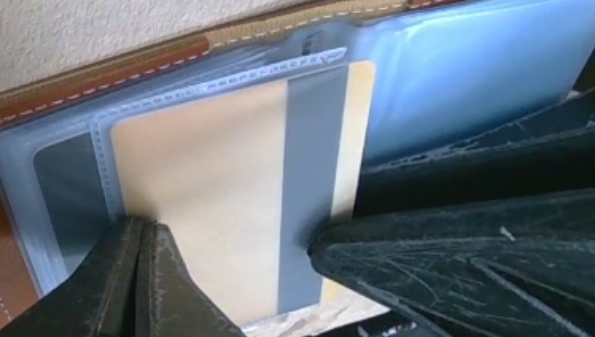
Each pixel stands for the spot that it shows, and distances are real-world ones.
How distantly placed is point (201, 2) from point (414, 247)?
7.5 cm

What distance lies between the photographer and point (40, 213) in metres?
0.132

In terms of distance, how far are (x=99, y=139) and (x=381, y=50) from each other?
0.061m

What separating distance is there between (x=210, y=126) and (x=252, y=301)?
69 millimetres

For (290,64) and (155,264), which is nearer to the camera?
(155,264)

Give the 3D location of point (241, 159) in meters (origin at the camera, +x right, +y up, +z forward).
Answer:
(-0.013, 0.002, 0.148)

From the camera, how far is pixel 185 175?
0.473ft

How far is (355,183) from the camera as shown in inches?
6.71

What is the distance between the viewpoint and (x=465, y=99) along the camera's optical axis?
173 mm

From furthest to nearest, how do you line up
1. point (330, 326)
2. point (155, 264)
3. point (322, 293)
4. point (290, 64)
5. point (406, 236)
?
point (330, 326) > point (322, 293) > point (406, 236) > point (290, 64) > point (155, 264)

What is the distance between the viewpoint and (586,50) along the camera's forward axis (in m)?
0.180

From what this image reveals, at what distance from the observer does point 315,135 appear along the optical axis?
0.153 meters

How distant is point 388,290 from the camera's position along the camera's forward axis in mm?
175

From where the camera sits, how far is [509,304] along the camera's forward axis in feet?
0.548

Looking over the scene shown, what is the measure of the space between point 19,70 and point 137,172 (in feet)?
0.112

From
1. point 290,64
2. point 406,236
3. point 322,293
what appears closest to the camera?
point 290,64

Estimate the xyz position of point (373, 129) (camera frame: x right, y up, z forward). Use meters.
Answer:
(0.017, 0.009, 0.165)

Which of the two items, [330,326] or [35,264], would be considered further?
[330,326]

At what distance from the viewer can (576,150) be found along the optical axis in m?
0.164

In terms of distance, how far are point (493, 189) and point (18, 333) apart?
0.398 ft

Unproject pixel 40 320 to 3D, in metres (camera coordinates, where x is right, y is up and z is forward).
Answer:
(-0.034, -0.020, 0.086)

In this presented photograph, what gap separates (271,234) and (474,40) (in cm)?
6.5

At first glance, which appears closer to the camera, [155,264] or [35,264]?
[155,264]
